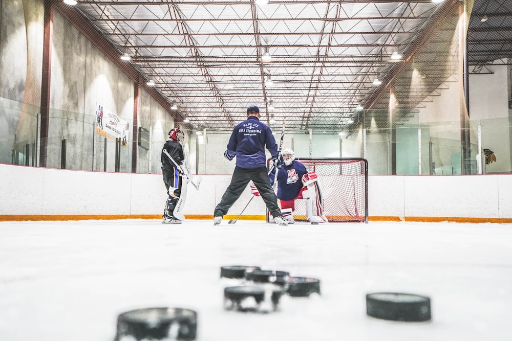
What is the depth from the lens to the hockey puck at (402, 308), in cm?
101.1
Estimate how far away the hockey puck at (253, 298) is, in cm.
111.3
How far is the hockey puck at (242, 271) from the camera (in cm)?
157.9
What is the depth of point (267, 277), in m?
1.456
